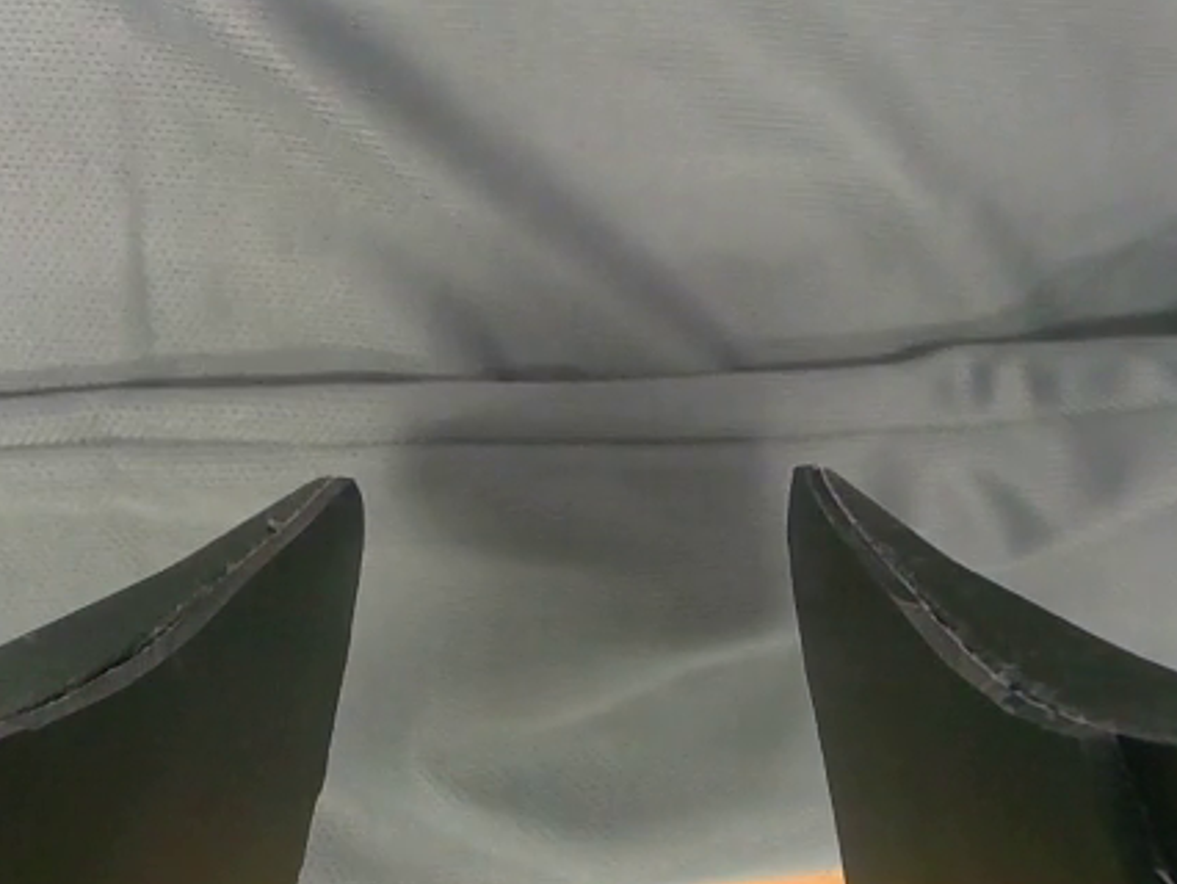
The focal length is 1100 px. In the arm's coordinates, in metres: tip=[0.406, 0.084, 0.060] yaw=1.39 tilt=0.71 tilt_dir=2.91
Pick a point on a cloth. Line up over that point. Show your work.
Cloth: at (540, 114)
Spot straight below the gripper: (570, 442)
Gap right in the picture ≈ -0.004 m
Gap up in the picture ≈ 0.053 m
Picture right, in the arm's axes = (cos(yaw), sin(yaw)) = (cos(1.39), sin(1.39)) = (0.180, 0.984)
Picture up, in the arm's axes = (-sin(yaw), cos(yaw)) = (-0.984, 0.180)
Move = gap right · picture right + gap up · picture up = -0.004 · (0.180, 0.984) + 0.053 · (-0.984, 0.180) = (-0.053, 0.006) m
New position = tip + move = (0.406, 0.084) + (-0.053, 0.006) = (0.353, 0.090) m
Length of the move = √((-0.053)² + 0.006²) = 0.053 m
Lined up before moving (within 0.02 m)? 0.053 ≥ 0.02, so no
